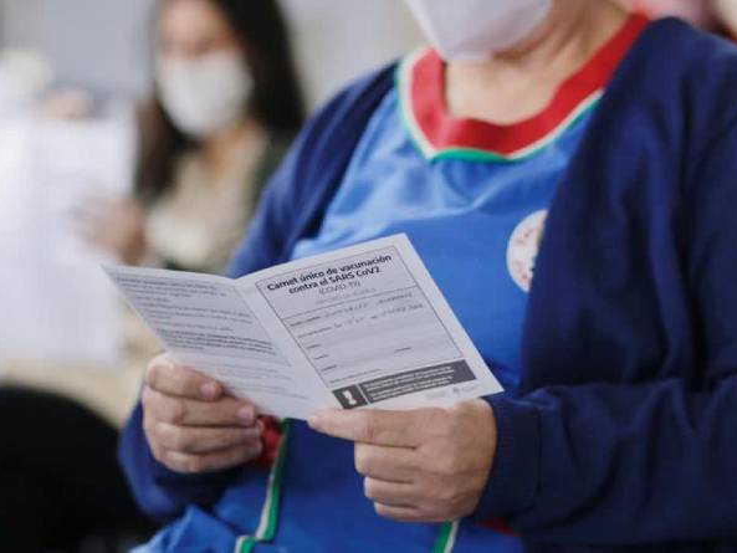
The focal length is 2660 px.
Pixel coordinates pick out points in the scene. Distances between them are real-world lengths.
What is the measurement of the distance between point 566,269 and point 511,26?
412mm

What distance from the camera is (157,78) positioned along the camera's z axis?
227 inches

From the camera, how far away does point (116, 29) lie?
10.5 meters

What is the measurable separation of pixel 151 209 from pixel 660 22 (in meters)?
3.13

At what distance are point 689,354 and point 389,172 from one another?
53 cm

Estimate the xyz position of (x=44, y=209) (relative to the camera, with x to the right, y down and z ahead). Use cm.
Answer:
(-80, -17, 655)

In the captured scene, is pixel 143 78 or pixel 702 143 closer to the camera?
pixel 702 143

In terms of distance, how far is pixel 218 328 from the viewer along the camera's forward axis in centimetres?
229

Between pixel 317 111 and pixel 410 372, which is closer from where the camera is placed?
pixel 410 372

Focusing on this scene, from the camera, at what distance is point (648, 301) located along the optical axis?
7.91 ft

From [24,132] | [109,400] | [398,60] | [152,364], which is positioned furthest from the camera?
[24,132]

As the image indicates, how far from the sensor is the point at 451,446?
2.14 meters

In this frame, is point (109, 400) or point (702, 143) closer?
point (702, 143)

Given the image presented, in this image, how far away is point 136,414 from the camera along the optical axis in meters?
2.86

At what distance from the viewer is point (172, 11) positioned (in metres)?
5.51

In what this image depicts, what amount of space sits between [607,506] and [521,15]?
66 centimetres

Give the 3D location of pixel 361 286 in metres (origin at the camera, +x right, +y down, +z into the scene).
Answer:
(-0.01, 0.01, 2.10)

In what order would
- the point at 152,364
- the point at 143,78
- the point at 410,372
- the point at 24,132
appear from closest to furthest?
the point at 410,372 < the point at 152,364 < the point at 24,132 < the point at 143,78

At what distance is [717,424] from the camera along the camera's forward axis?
7.28 feet

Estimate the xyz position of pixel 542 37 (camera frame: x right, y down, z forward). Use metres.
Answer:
(0.18, -0.25, 2.76)

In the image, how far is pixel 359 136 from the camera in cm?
294

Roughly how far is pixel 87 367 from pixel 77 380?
18.2 inches

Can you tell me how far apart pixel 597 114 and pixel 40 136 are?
407 centimetres
